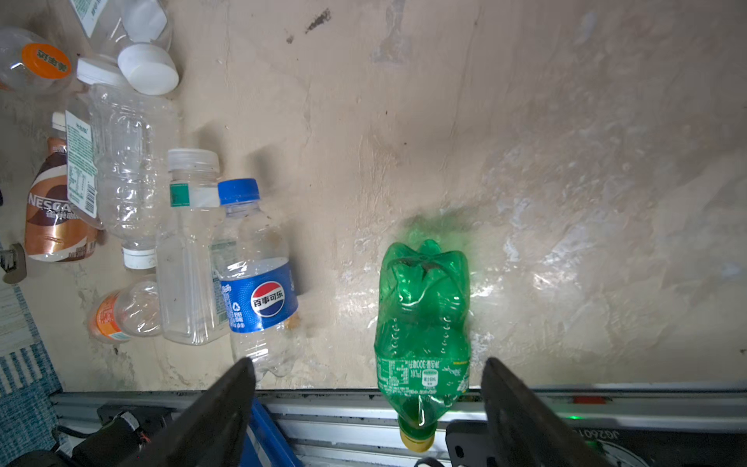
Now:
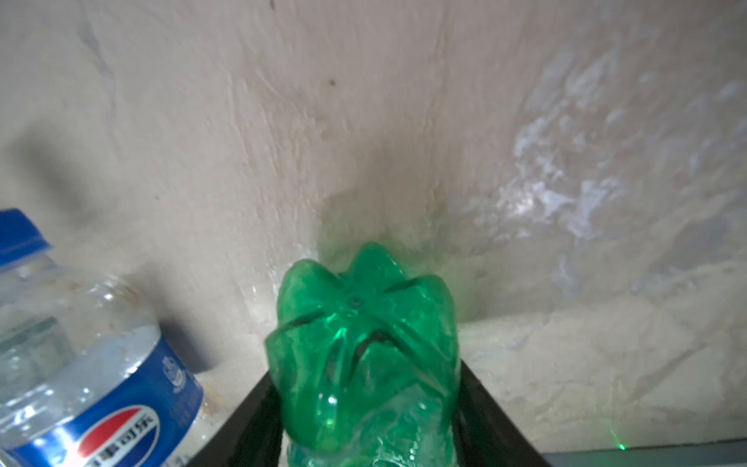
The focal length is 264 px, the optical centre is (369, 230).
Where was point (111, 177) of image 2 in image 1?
[292, 173]
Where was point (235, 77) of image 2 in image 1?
[364, 137]
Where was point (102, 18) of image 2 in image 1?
[316, 110]
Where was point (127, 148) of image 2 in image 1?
[305, 161]
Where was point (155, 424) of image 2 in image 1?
[283, 298]
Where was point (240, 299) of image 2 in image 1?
[334, 246]
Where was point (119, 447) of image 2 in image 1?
[269, 300]
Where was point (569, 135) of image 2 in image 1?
[505, 176]
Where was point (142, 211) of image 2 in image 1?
[300, 191]
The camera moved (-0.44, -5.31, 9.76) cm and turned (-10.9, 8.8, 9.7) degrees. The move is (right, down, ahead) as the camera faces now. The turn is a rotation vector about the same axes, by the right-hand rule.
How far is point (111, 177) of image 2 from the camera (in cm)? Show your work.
Match in image 1: (292, 173)
Lens distortion: small
Corrected for the turn = (292, 173) rotated by (10.9, -8.8, -9.7) degrees = (225, 132)
Shift in x = 225 - 111 = 114 px
Pixels from centre = 225 - 369 = -144 px
Depth = (focal length * move right - pixels from centre * move ahead) / shift = (264 * (-0.44) - (-144) * 9.76) / 114 = (-116.16 - (-1405.44)) / 114 = 1289.28 / 114 = 11.3 cm
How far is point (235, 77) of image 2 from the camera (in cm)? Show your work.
Match in image 1: (364, 137)
Lens distortion: small, but non-square pixels can throw off triangulation
Depth by eye ≈ 8.7 cm
